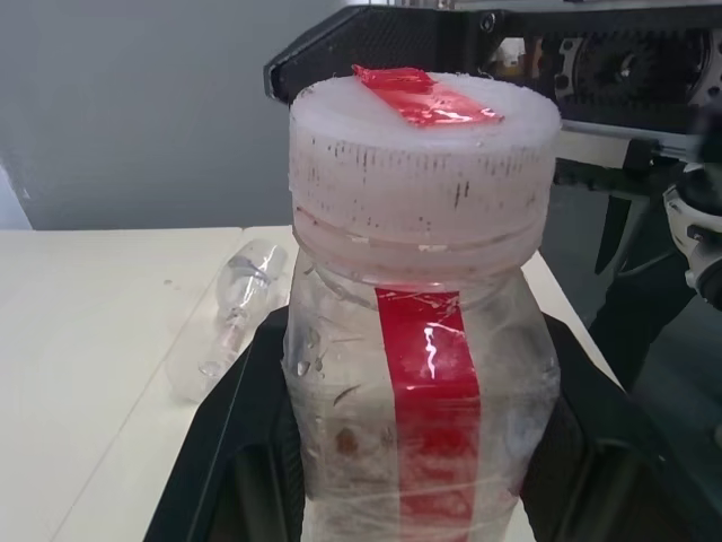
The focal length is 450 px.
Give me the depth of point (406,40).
10.8cm.

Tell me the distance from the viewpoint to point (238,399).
6.3cm.

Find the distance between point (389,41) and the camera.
10.5cm.

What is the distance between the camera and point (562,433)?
6.1cm.

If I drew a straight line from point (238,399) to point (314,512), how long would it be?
2.4cm.

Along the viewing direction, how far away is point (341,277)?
6.3cm.

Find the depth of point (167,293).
48.8cm.

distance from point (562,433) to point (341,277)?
3.8cm.

